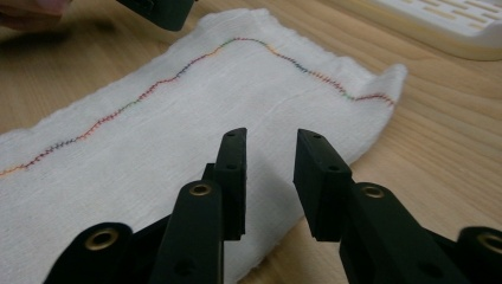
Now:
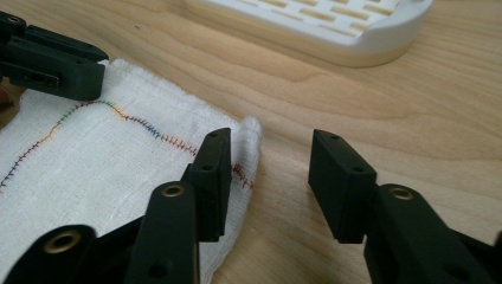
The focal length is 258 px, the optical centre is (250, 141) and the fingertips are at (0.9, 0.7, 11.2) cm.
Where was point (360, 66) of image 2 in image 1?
[472, 59]
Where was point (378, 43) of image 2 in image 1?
[496, 38]
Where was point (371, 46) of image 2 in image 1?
[488, 40]
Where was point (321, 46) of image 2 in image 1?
[440, 35]
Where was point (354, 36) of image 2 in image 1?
[474, 30]
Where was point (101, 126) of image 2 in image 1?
[257, 55]
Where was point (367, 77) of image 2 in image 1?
[477, 67]
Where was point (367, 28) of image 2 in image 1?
[490, 25]
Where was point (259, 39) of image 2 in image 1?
[380, 25]
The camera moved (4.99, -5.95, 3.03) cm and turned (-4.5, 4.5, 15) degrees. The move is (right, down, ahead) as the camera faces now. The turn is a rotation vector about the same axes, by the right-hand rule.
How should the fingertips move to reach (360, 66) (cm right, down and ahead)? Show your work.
In image 1: (472, 59)
Lens distortion: small
With the camera's turn undone = (472, 59) rotated by (4.5, -4.5, -15) degrees = (416, -10)
Disparity in y = -10 − 66 = -76 px
Pixels from centre = -10 − 141 = -151 px
Depth = (focal length × move down − pixels from centre × move ahead) / disparity = (258 × (-5.95) − (-151) × 3.03) / (-76) = (-1535.1 − (-457.53)) / (-76) = -1077.57 / (-76) = 14.2 cm
Right of the camera = (x − centre x) × depth / focal length = (360 − 250) × 14.2 / 258 = 6.1 cm
Down from the camera = (y − centre y) × depth / focal length = (66 − 141) × 14.2 / 258 = -4.1 cm
From the fingertips = (right, down, depth) − fingertips = (6.1, -4.1, 14.2) − (0.9, 0.7, 11.2) = (5.2, -4.8, 3.0) cm
Between the fingers? no
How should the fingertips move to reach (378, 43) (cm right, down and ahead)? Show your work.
In image 1: (496, 38)
Lens distortion: small
With the camera's turn undone = (496, 38) rotated by (4.5, -4.5, -15) degrees = (434, -36)
Disparity in y = -36 − 43 = -79 px
Pixels from centre = -36 − 141 = -177 px
Depth = (focal length × move down − pixels from centre × move ahead) / disparity = (258 × (-5.95) − (-177) × 3.03) / (-79) = (-1535.1 − (-536.31)) / (-79) = -998.79 / (-79) = 12.6 cm
Right of the camera = (x − centre x) × depth / focal length = (378 − 250) × 12.6 / 258 = 6.3 cm
Down from the camera = (y − centre y) × depth / focal length = (43 − 141) × 12.6 / 258 = -4.8 cm
From the fingertips = (right, down, depth) − fingertips = (6.3, -4.8, 12.6) − (0.9, 0.7, 11.2) = (5.4, -5.5, 1.4) cm
Between the fingers? no
